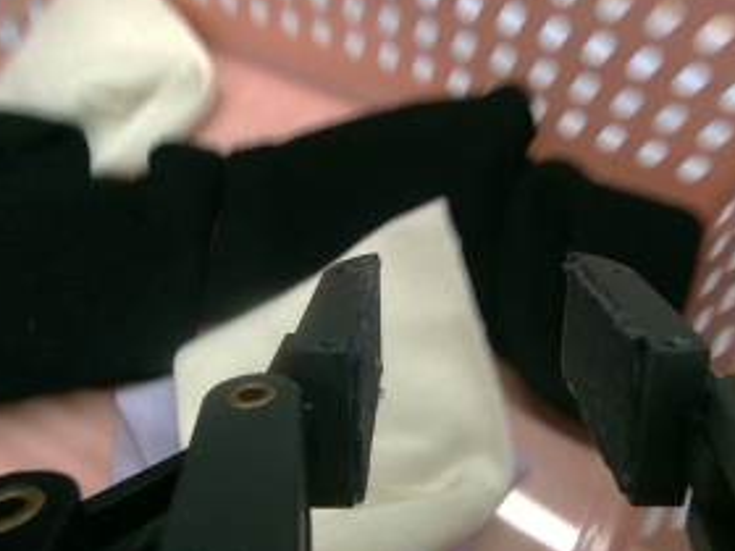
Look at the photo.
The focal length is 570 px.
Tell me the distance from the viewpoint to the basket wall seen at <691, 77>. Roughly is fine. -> approx. 162 mm
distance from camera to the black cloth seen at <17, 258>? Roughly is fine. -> approx. 186 mm
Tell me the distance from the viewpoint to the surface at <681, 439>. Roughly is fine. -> approx. 71 mm
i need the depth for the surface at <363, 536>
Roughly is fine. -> approx. 131 mm
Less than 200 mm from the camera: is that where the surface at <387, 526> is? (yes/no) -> yes
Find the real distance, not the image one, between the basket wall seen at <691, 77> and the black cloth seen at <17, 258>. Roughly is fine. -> approx. 213 mm
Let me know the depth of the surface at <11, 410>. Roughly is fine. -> approx. 176 mm
